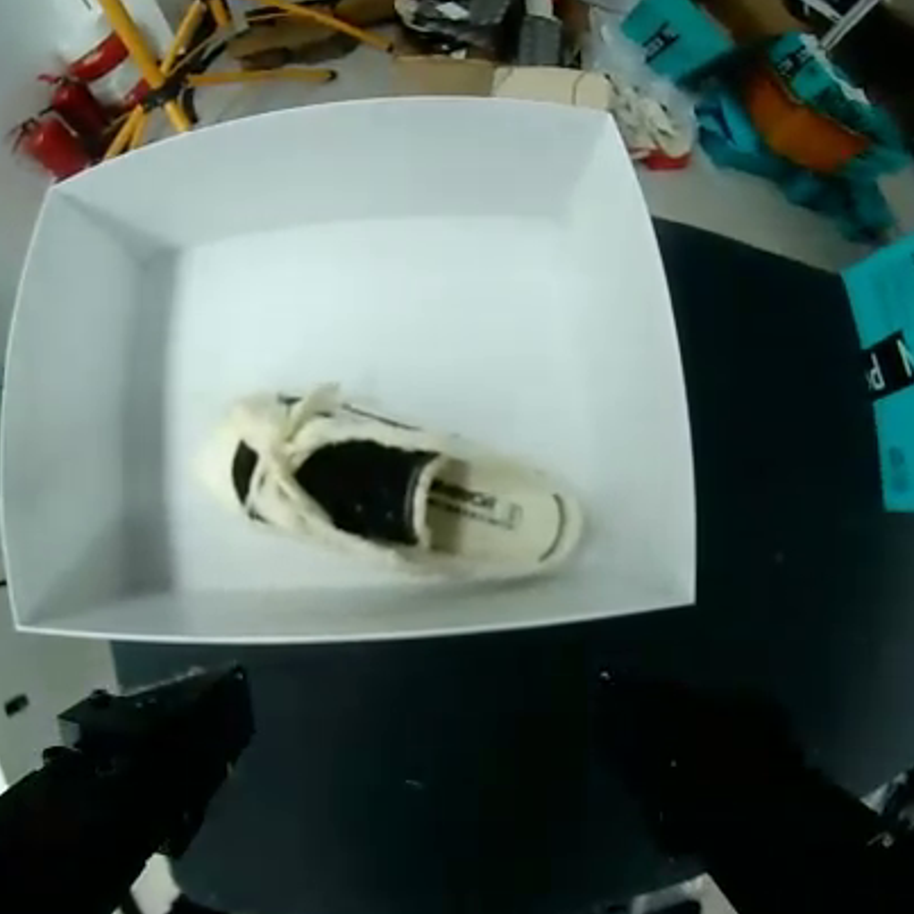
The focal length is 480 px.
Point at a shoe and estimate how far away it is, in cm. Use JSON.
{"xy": [343, 477], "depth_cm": 27.7}
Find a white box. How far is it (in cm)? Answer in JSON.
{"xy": [443, 257], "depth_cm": 34.1}
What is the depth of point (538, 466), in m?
0.343
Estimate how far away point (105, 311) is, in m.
0.301
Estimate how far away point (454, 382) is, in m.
0.342
